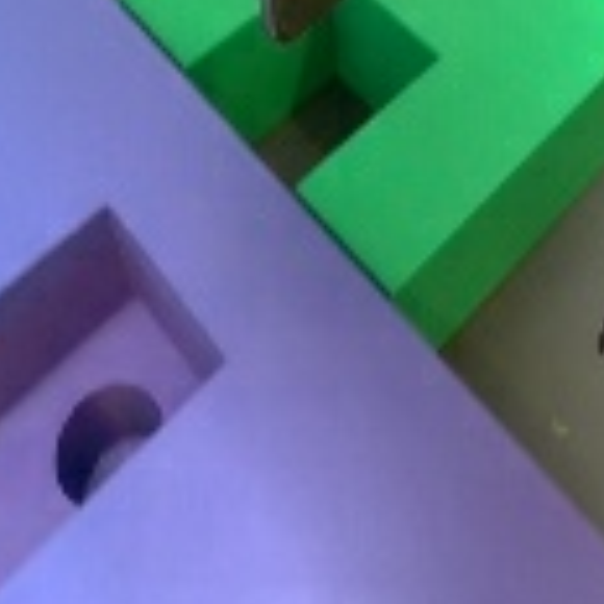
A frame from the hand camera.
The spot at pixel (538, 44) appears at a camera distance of 18.9 cm.
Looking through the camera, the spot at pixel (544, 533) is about 10.8 cm away.
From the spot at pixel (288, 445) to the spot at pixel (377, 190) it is 6.5 cm.
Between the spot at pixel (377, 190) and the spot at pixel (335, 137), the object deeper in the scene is the spot at pixel (335, 137).
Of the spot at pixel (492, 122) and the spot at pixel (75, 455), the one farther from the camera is the spot at pixel (492, 122).
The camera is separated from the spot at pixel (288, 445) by 12.0 cm.
